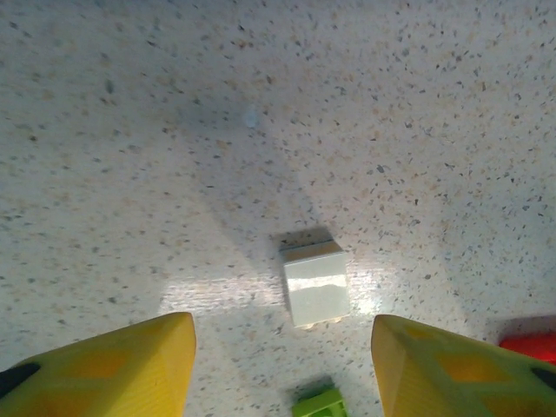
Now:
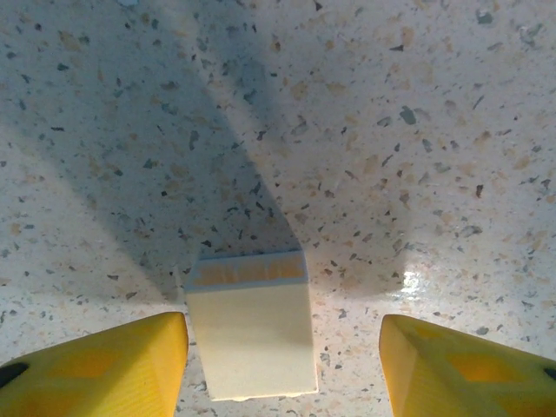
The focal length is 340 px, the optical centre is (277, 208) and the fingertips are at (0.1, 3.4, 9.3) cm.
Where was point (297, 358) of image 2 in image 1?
[335, 291]
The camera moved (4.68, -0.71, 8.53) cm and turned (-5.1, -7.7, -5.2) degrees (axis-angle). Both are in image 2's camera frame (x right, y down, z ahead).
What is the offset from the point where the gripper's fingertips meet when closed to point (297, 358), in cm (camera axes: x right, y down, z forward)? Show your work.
In image 1: (335, 291)
Lens distortion: small
Without the rotation = (335, 291) rotated by (5.1, 7.7, 5.2) degrees = (375, 269)
Shift in y = 269 - 358 = -89 px
Pixels from centre = 269 - 208 = 61 px
Depth = (focal length * move down - pixels from centre * move ahead) / shift = (340 * (-0.71) - 61 * 8.53) / (-89) = (-241.4 - 520.33) / (-89) = -761.73 / (-89) = 8.6 cm
Right of the camera = (x - centre x) * depth / focal length = (297 - 277) * 8.6 / 340 = 0.5 cm
Down from the camera = (y - centre y) * depth / focal length = (358 - 208) * 8.6 / 340 = 3.8 cm
Offset = (right, down, depth) - fingertips = (0.5, 3.8, 8.6) - (0.1, 3.4, 9.3) = (0.4, 0.4, -0.7) cm
Would the fingertips close on that exact spot? yes
